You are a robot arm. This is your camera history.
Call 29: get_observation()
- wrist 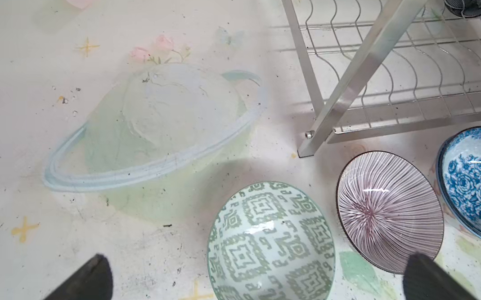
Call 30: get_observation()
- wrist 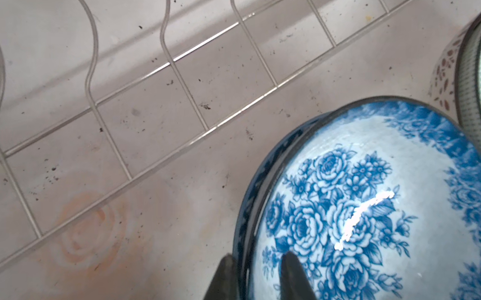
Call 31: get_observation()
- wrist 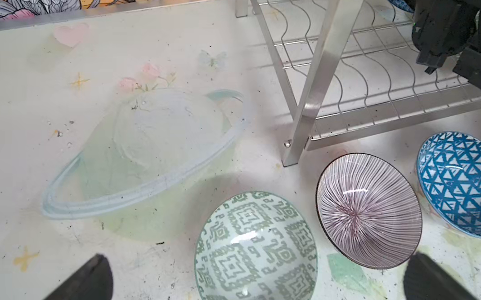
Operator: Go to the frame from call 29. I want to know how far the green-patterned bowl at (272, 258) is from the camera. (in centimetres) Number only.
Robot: 33.5
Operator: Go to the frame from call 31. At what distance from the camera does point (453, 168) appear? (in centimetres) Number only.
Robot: 37.9
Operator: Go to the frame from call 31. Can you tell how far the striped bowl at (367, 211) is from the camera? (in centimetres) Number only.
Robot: 36.4
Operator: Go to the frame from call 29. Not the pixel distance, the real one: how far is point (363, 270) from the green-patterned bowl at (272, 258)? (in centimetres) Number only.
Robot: 10.3
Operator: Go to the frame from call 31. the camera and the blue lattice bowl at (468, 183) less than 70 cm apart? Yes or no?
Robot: yes
